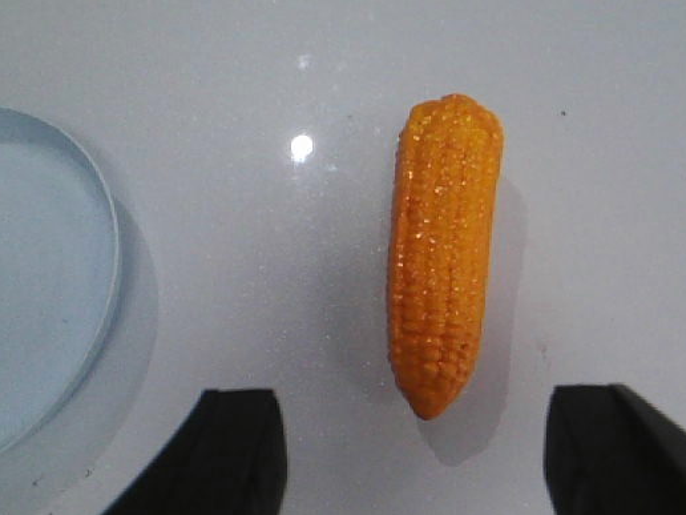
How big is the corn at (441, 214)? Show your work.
True span: about 13.5 cm
Opposite edges: (420, 417), (455, 95)
Span in the image = sqrt((455 - 420)^2 + (417 - 95)^2) = 324 px
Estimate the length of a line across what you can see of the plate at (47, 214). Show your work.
True span: about 14.1 cm
Opposite edges: (49, 125), (49, 418)
Span in the image = 418 - 125 = 293 px
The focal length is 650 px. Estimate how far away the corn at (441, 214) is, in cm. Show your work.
Distance = focal length * true span / span in the image = 650 * 13.5 / 324 = 27.1 cm
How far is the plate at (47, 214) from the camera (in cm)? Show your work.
Distance = focal length * true span / span in the image = 650 * 14.1 / 293 = 31.3 cm
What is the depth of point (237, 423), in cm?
10.0
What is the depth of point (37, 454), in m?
0.285
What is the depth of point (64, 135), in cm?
31.8
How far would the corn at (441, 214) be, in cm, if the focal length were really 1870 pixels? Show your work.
Distance = focal length * true span / span in the image = 1870 * 13.5 / 324 = 77.9 cm
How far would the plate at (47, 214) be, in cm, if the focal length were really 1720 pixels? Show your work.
Distance = focal length * true span / span in the image = 1720 * 14.1 / 293 = 82.8 cm
